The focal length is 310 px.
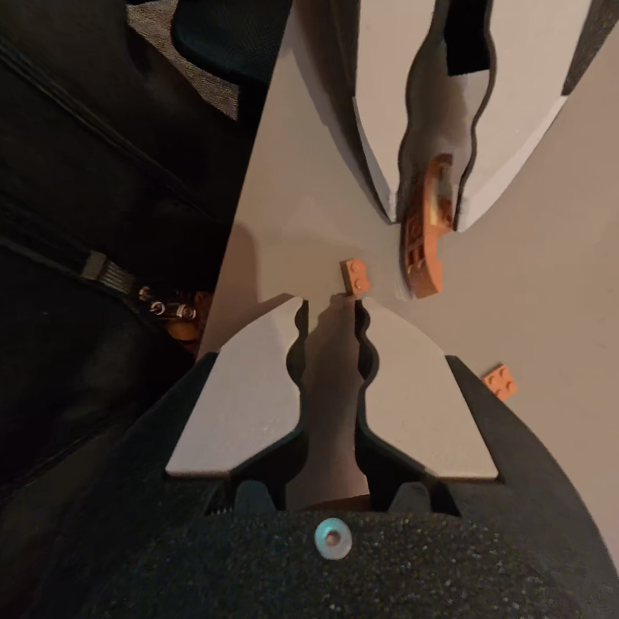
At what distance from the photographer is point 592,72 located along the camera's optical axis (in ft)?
0.66

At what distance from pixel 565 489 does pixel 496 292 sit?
0.439 ft

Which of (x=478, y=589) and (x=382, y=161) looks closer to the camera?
(x=478, y=589)

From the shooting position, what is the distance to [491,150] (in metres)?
0.12

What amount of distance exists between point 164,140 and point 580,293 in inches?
9.43

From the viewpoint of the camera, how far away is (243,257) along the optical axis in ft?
0.48

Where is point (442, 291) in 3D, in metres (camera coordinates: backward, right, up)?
(-0.163, 0.073, 0.009)

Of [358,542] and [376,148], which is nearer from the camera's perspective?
[358,542]

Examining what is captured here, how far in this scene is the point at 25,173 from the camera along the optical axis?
8.7cm

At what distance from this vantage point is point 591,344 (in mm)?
175

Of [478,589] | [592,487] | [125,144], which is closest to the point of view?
[478,589]

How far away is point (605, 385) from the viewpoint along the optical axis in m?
0.17

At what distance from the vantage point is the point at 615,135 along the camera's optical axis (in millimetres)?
197

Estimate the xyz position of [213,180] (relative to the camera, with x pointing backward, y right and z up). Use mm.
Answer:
(-180, -52, 71)

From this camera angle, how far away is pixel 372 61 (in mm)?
120

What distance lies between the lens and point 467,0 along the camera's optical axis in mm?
128

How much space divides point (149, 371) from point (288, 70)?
6.22 inches

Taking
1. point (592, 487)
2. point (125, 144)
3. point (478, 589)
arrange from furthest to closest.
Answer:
1. point (592, 487)
2. point (125, 144)
3. point (478, 589)

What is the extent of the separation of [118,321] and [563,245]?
23.7 cm

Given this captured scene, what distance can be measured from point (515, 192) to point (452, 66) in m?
0.08

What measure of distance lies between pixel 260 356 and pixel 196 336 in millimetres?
80

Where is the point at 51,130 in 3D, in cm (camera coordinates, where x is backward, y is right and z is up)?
(-9.3, -6.9, 4.8)

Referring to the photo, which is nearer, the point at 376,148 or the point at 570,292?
the point at 376,148
